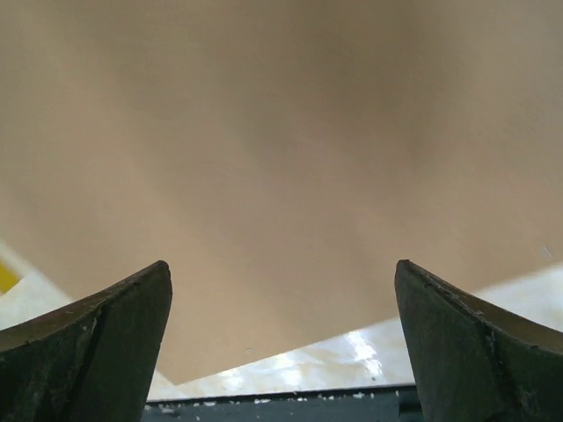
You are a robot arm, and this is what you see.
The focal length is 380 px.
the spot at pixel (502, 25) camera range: 14 centimeters
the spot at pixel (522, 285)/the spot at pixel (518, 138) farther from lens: the spot at pixel (522, 285)
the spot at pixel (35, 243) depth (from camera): 31 centimeters
